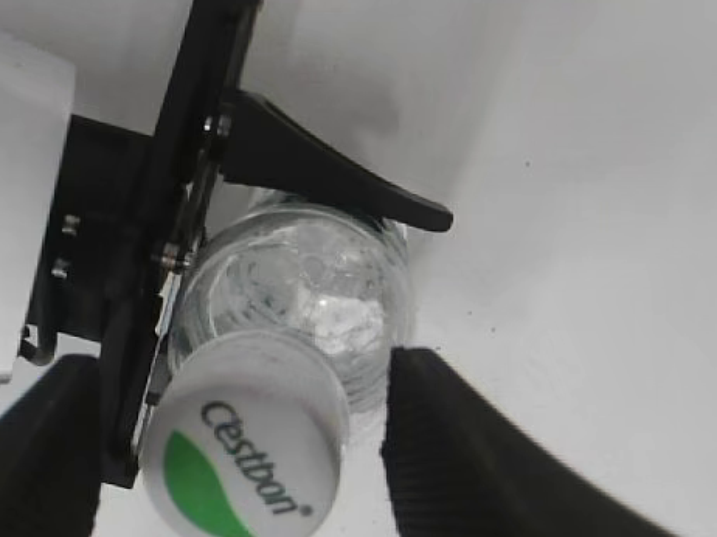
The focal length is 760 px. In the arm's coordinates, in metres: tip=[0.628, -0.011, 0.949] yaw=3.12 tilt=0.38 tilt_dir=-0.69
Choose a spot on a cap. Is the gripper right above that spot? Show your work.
Cap: pixel (244, 464)
Spot straight below the gripper: (245, 407)
Offset right in the image ≈ 0.011 m
Offset up in the image ≈ 0.009 m (as if seen from straight overhead; perspective puts the point's pixel below the landing spot)
Image right, in the arm's axes = (cos(yaw), sin(yaw)) = (cos(3.12), sin(3.12)) = (-1.000, 0.022)
Image up, in the arm's axes = (-sin(yaw), cos(yaw)) = (-0.022, -1.000)
Move = offset right · image right + offset up · image up = 0.011 · (-1.000, 0.022) + 0.009 · (-0.022, -1.000) = (-0.011, -0.009) m
New position = tip + move = (0.628, -0.011) + (-0.011, -0.009) = (0.617, -0.020) m
Length of the move = √((-0.011)² + (-0.009)²) = 0.014 m
Lined up (within 0.02 m)? 0.014 < 0.02, so yes
